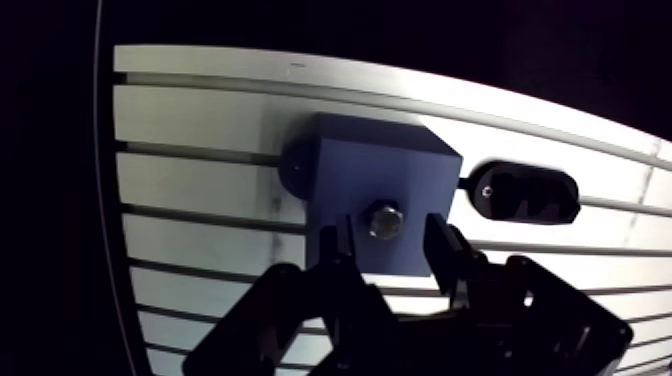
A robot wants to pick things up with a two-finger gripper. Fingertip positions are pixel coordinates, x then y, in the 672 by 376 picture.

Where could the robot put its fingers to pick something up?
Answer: [[523, 230], [530, 152]]

